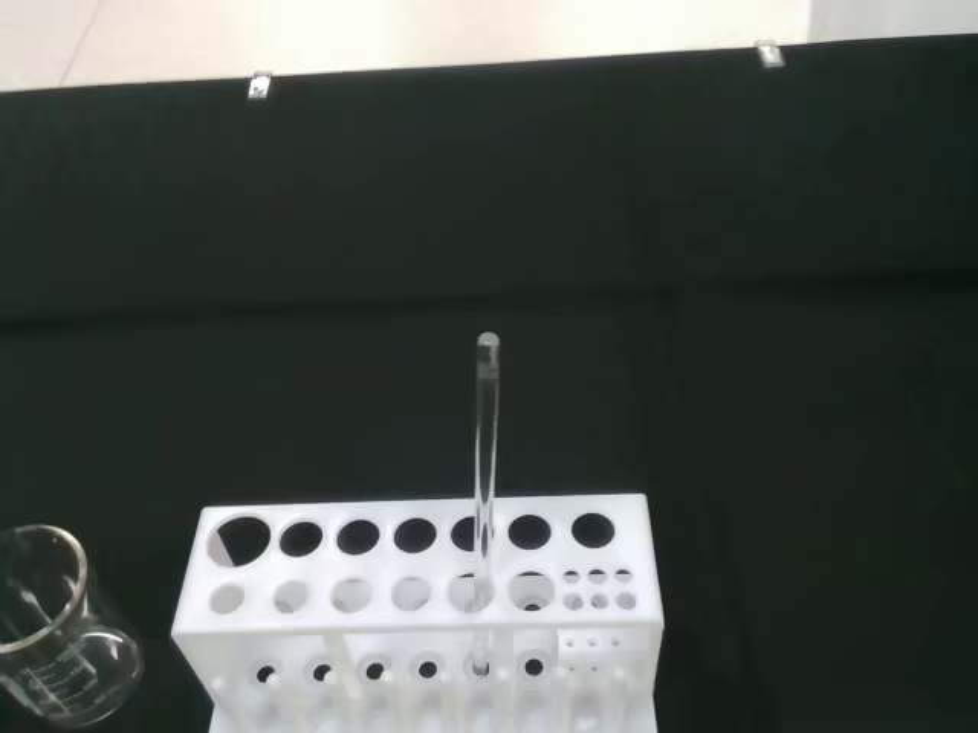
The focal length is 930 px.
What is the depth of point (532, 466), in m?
0.60
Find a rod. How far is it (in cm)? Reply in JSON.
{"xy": [486, 457], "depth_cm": 37.6}
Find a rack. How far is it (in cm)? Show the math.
Location: (422, 603)
Endpoints: (176, 613), (660, 613)
Span in pixels = 660 - 176 = 484 px
Actual span ~ 22.5 cm
Depth = focal length * actual span / span in pixels = 930 * 22.5 / 484 = 43.2 cm
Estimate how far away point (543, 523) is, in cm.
47.3
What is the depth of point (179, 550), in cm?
56.5
